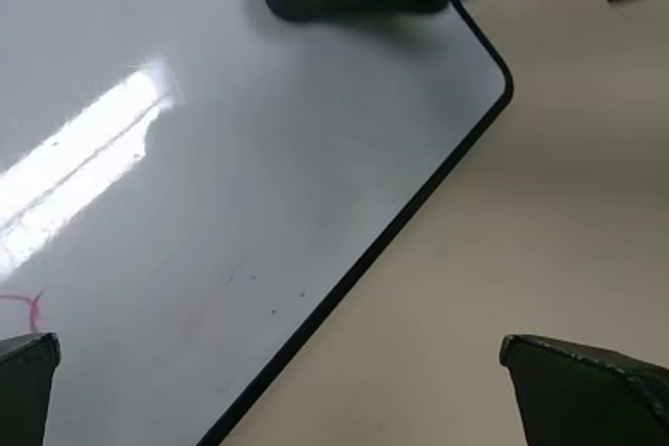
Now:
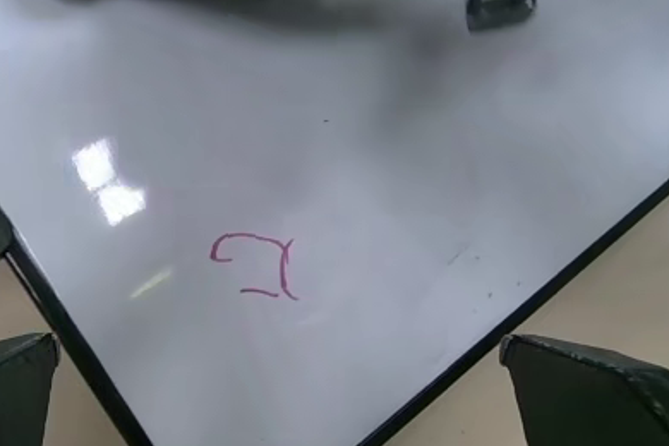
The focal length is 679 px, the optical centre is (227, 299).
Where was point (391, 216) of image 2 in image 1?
[151, 250]
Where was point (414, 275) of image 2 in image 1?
[185, 307]
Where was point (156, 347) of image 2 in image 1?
out of view
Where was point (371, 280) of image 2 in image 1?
[139, 320]
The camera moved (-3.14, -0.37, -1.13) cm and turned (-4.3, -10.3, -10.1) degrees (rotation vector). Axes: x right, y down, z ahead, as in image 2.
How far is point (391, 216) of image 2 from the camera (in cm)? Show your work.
In image 1: (151, 250)
Lens distortion: small
Corrected for the turn = (151, 250) rotated by (4.3, 10.3, 10.1) degrees = (287, 197)
Parallax in x = 287 − 391 = -104 px
Pixels from centre = 287 − 227 = 60 px
Depth = (focal length × move right − pixels from centre × move ahead) / parallax = (679 × (-3.14) − 60 × (-1.13)) / (-104) = (-2132.06 − (-67.8)) / (-104) = -2064.26 / (-104) = 19.8 cm
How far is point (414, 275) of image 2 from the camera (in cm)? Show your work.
In image 1: (185, 307)
Lens distortion: small
Corrected for the turn = (185, 307) rotated by (4.3, 10.3, 10.1) degrees = (311, 259)
Parallax in x = 311 − 414 = -103 px
Pixels from centre = 311 − 227 = 84 px
Depth = (focal length × move right − pixels from centre × move ahead) / parallax = (679 × (-3.14) − 84 × (-1.13)) / (-103) = (-2132.06 − (-94.92)) / (-103) = -2037.14 / (-103) = 19.8 cm
